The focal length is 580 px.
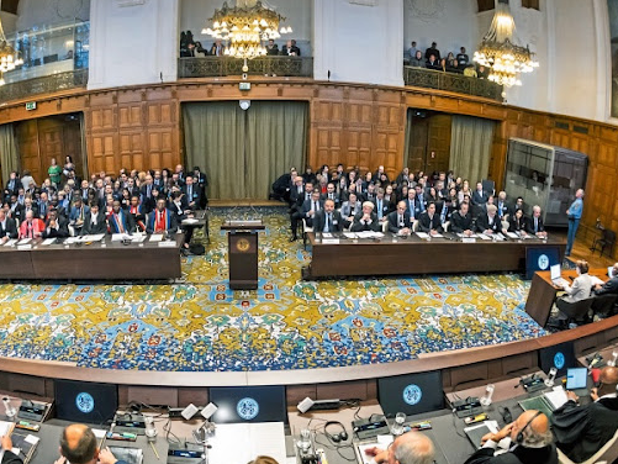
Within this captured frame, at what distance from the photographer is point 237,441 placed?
13.8ft

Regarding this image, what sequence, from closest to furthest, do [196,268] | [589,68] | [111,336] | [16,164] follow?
[111,336] → [196,268] → [589,68] → [16,164]

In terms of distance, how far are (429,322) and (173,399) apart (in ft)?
16.8

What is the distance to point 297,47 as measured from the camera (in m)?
15.7

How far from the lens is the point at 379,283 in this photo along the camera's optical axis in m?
10.3

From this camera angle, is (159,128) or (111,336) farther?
(159,128)

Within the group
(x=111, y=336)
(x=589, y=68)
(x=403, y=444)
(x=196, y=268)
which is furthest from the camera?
(x=589, y=68)

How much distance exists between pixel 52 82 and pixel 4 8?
2.86 meters

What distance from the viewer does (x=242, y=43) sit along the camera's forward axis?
8.83m

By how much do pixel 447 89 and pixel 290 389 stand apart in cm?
1306

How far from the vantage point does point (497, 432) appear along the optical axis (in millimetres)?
4348

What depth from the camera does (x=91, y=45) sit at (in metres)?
15.0

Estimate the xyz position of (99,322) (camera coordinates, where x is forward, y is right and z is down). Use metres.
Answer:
(8.63, -3.21, 1.39)

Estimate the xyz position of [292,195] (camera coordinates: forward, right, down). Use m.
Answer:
(13.35, -0.38, -0.84)

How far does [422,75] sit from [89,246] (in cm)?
1013

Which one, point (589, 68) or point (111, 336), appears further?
point (589, 68)

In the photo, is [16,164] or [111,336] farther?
[16,164]

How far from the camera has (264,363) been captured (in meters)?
7.54

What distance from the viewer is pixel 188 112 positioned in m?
15.6

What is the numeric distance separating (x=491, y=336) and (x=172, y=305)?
495 centimetres

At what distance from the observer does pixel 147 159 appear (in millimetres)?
15568

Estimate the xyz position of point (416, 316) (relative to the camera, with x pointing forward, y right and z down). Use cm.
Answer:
(906, 167, 132)

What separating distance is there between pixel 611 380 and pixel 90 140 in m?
14.2
